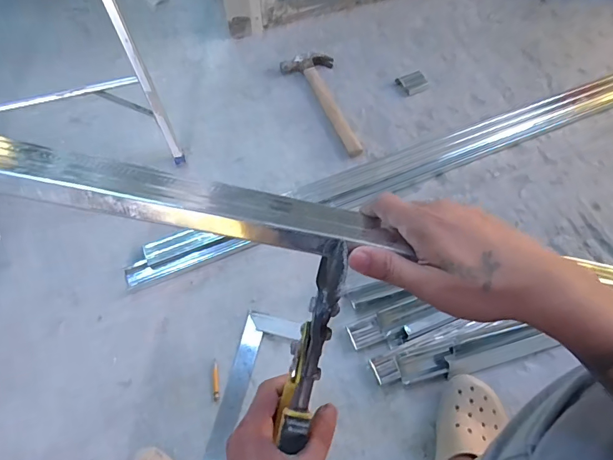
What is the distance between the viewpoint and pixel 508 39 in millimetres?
1126

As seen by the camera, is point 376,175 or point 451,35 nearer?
point 376,175

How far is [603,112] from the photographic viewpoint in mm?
1051

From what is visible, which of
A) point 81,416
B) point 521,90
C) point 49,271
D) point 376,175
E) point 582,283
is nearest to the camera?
point 582,283

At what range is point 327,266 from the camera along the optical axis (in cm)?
29.9

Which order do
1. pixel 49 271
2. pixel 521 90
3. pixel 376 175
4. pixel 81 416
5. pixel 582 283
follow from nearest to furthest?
pixel 582 283 → pixel 81 416 → pixel 49 271 → pixel 376 175 → pixel 521 90

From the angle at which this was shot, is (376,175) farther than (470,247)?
Yes

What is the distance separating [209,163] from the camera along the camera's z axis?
2.988 ft

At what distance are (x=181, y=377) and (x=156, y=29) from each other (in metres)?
0.892

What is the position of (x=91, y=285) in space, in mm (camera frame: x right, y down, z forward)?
(-414, 106, 788)

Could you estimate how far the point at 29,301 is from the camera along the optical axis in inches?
30.28

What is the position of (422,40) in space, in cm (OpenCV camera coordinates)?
(31.5, -51.5, 111.4)

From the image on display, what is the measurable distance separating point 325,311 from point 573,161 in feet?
3.059

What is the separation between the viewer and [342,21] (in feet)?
3.728

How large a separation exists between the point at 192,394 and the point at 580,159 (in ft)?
3.267

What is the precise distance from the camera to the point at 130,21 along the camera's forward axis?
1.088 meters

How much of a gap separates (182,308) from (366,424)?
0.395m

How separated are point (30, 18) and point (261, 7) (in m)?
0.620

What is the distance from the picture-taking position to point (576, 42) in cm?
111.8

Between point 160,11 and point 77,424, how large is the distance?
102.9cm

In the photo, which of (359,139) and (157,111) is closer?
(157,111)

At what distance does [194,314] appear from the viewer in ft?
2.568

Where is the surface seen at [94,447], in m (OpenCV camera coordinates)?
(-0.349, 0.357, 0.673)
